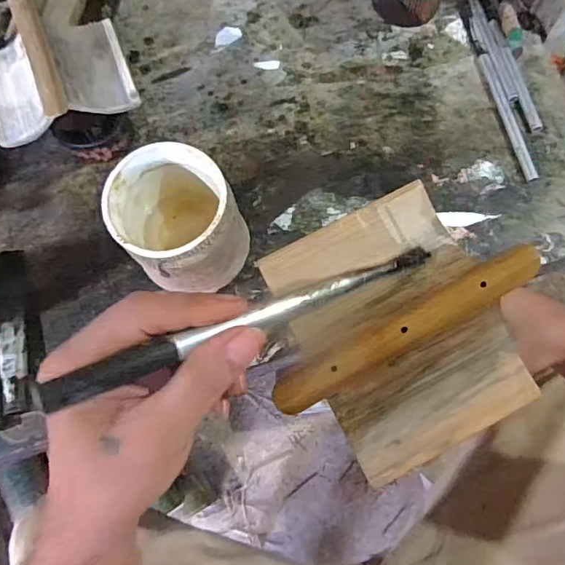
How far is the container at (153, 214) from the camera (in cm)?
43.7
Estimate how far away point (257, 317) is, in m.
0.242
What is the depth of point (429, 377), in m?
0.252
